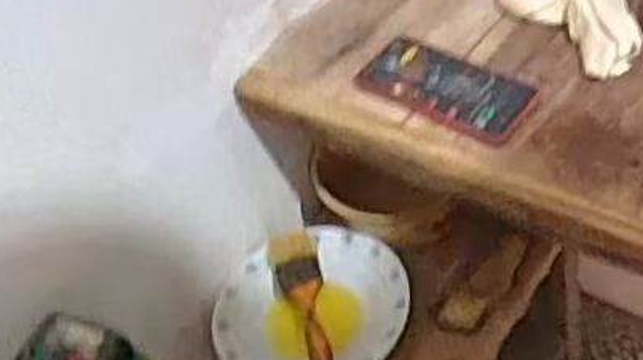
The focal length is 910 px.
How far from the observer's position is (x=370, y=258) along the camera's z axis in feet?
3.360

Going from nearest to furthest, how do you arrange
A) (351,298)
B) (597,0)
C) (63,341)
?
1. (63,341)
2. (597,0)
3. (351,298)

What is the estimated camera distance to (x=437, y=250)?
39.98 inches

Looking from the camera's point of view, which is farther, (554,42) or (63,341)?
(554,42)

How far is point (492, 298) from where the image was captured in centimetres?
97.7

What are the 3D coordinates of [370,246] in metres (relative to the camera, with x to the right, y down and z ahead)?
(0.055, 0.073, 1.021)

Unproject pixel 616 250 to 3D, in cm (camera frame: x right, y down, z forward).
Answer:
(24.1, 5.9, 72.6)

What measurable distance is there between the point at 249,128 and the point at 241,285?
0.177m

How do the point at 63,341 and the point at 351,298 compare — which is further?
the point at 351,298

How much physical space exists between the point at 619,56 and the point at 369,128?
0.241 m

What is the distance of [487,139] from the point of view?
79.9 cm

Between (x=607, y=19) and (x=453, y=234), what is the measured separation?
0.311 m

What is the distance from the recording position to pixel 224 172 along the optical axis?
1011mm

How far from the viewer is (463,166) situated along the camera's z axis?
79.1 cm

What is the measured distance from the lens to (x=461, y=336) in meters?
0.959

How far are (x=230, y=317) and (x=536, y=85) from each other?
417 millimetres

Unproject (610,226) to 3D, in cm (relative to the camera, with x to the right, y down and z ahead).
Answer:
(23.5, 4.0, 72.5)

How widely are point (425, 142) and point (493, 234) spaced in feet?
0.824

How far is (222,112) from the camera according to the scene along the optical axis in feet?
3.151

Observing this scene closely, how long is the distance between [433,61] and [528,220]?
200mm

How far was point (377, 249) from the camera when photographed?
3.335 feet

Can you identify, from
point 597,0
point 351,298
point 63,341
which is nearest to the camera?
point 63,341

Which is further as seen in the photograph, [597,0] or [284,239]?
[284,239]
